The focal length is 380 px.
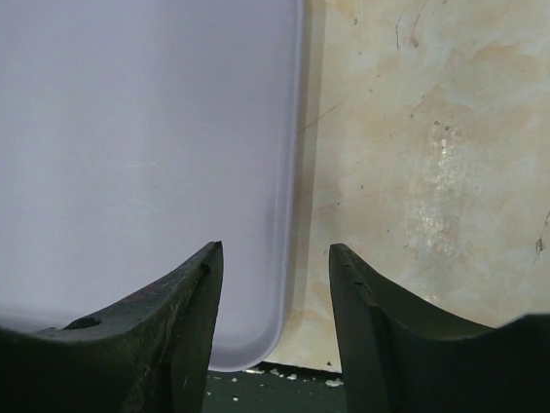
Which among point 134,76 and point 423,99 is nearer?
point 423,99

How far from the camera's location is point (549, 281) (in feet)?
0.61

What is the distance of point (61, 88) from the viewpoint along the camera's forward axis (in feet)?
0.71

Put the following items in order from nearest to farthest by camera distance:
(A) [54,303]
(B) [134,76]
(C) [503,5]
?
(C) [503,5], (B) [134,76], (A) [54,303]

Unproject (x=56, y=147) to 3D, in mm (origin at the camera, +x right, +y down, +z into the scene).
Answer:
(-126, -34, 222)

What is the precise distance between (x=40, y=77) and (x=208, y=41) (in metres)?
0.10

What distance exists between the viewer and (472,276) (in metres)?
0.19

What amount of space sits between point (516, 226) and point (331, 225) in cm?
9.2

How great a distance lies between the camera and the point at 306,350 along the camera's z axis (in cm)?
21.6

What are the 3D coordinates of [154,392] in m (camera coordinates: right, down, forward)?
(-0.022, 0.034, 0.071)

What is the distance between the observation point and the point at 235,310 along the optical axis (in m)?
0.22

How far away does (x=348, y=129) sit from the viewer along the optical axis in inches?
7.59

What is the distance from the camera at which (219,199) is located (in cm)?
20.9

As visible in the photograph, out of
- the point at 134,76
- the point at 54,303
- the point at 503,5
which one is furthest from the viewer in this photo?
the point at 54,303

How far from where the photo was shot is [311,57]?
0.19 metres

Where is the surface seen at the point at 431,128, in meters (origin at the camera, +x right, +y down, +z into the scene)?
(0.078, -0.039, 0.186)

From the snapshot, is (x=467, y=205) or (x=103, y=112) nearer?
(x=467, y=205)

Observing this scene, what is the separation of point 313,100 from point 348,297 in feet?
0.38

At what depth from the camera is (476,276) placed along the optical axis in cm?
19.3

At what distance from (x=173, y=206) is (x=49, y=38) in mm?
117

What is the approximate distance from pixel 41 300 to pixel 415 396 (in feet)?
0.81

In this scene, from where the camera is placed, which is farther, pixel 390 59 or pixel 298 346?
pixel 298 346

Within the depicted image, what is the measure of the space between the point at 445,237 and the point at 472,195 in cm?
2.5
